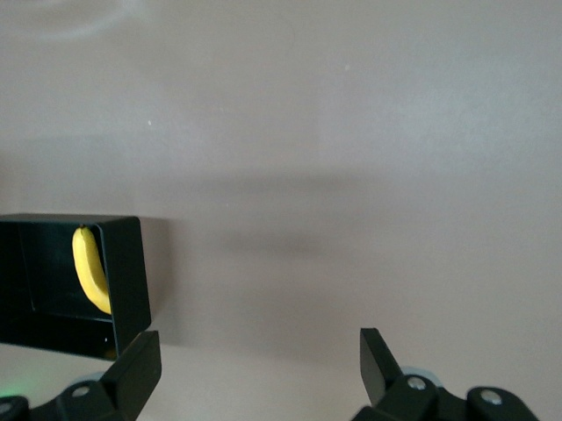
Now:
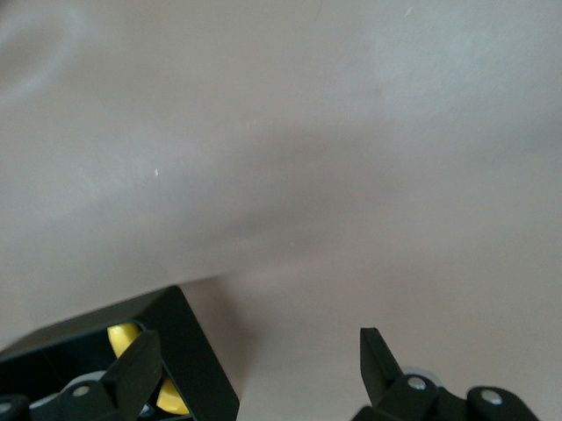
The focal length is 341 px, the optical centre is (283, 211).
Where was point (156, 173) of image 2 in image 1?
[149, 123]
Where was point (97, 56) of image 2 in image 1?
[135, 28]
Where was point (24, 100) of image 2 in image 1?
[74, 41]
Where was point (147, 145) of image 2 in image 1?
[150, 101]
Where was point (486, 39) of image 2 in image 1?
[391, 102]
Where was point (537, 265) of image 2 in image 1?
[390, 272]
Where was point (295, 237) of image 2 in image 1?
[231, 200]
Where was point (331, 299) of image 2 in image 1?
[244, 256]
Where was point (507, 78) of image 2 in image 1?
[398, 132]
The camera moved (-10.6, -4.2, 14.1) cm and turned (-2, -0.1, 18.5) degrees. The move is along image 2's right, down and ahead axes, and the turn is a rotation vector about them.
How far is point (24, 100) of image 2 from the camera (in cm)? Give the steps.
Match in image 1: (74, 41)
Lens distortion: small
Corrected for the turn = (74, 41) rotated by (2, 0.1, -18.5) degrees = (26, 103)
Parallax in y = 103 − 100 = 3 px, too small to triangulate
Estimated depth ≈ 45.4 cm
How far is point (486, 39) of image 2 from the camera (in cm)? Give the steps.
Match in image 1: (391, 102)
Lens distortion: small
Corrected for the turn = (391, 102) rotated by (2, 0.1, -18.5) degrees = (350, 60)
Parallax in x = 350 − 486 = -136 px
Pixels from centre = 350 − 283 = 67 px
Depth = (focal length × move right − pixels from centre × move ahead) ÷ parallax = (341 × (-10.6) − 67 × 14.1) ÷ (-136) = (-3614.6 − 944.7) ÷ (-136) = -4559.3 ÷ (-136) = 33.5 cm
